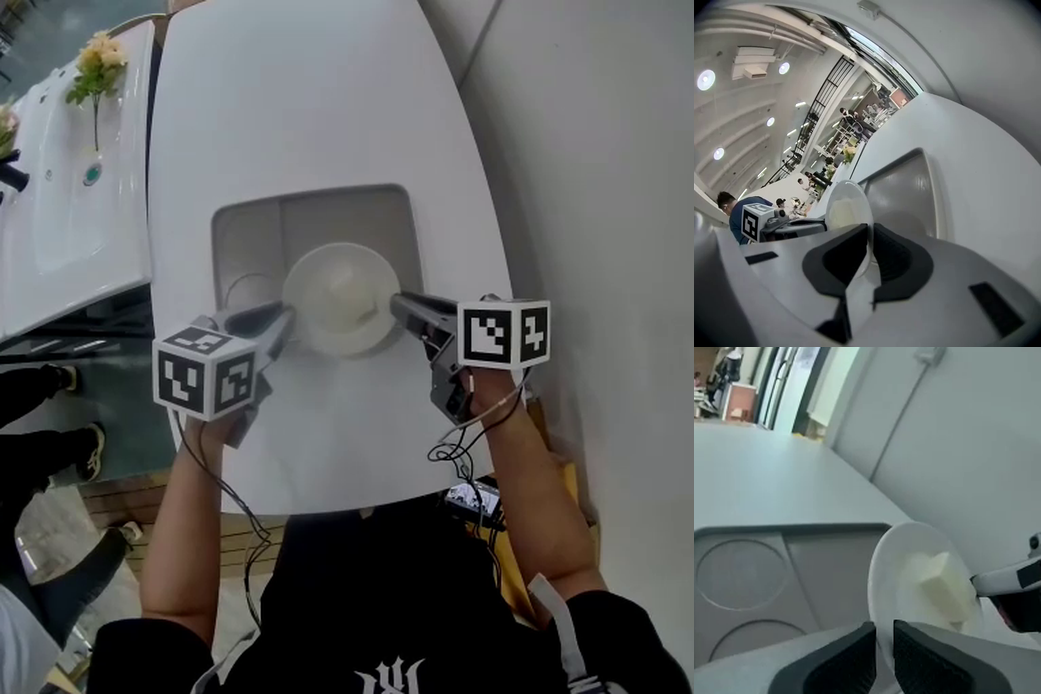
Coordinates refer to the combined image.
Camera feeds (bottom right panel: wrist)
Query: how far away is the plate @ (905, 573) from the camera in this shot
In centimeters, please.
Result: approximately 13.5 cm
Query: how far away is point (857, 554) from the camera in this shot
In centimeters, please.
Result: approximately 27.8 cm
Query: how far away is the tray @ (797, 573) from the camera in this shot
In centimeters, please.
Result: approximately 20.3 cm
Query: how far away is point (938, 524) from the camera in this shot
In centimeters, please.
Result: approximately 58.0 cm
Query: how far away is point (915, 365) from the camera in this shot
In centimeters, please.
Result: approximately 56.7 cm
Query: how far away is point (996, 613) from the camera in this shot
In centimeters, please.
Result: approximately 30.3 cm
